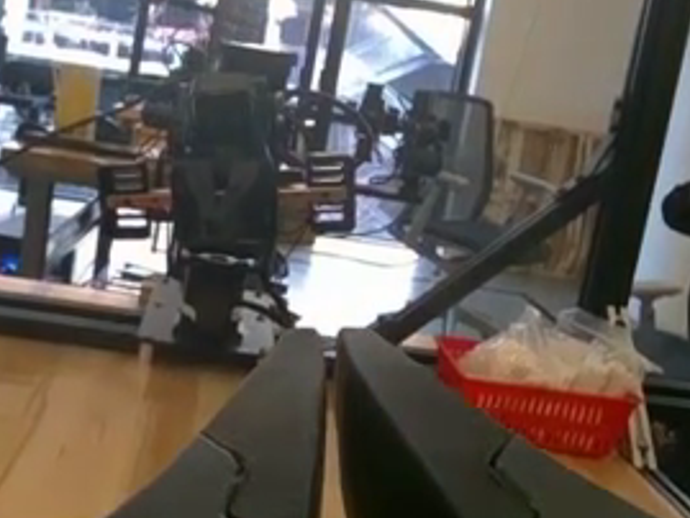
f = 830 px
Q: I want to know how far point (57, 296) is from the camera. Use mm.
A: The camera is 836 millimetres from point (57, 296).
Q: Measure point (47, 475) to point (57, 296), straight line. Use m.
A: approx 0.349 metres
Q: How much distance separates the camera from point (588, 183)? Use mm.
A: It's about 774 millimetres away.
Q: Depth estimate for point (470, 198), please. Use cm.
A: Roughly 349.0 centimetres from the viewpoint.
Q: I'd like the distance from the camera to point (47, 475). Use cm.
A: It's roughly 52.0 centimetres from the lens.
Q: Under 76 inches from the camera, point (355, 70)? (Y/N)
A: N
